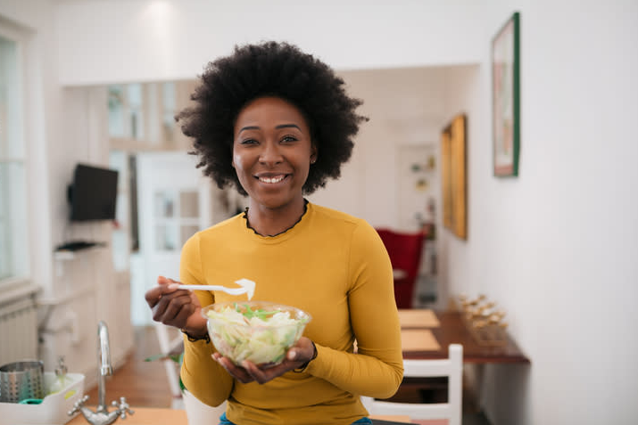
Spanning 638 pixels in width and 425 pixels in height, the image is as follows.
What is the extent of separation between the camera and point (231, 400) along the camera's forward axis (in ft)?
3.55

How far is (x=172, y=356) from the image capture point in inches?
63.1

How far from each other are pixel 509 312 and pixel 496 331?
8.5 inches

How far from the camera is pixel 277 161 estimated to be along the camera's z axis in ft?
3.19

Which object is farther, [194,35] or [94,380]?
[94,380]

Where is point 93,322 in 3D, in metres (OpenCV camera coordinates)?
(-1.80, 0.88, 3.91)

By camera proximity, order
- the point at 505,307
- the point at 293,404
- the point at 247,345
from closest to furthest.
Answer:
the point at 247,345 < the point at 293,404 < the point at 505,307

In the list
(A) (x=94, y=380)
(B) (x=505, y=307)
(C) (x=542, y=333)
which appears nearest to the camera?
(C) (x=542, y=333)

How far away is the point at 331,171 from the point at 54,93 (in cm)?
290

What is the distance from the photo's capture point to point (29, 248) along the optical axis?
3.29 m

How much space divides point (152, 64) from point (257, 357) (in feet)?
9.43

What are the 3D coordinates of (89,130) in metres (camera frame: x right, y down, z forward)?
(-1.79, -0.64, 3.82)

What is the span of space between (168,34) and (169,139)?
8.88ft

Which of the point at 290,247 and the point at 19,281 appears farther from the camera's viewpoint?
the point at 19,281

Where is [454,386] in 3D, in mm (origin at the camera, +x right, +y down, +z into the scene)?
(487, 625, 1762)

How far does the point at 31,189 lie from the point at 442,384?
2894 mm

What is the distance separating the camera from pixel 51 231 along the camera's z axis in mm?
3346

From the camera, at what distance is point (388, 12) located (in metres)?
3.00

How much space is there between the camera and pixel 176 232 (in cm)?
546

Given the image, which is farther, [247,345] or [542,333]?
[542,333]

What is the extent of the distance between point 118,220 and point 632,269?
164 inches

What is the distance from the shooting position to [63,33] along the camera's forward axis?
3.36 m

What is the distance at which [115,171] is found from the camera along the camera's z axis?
388 centimetres
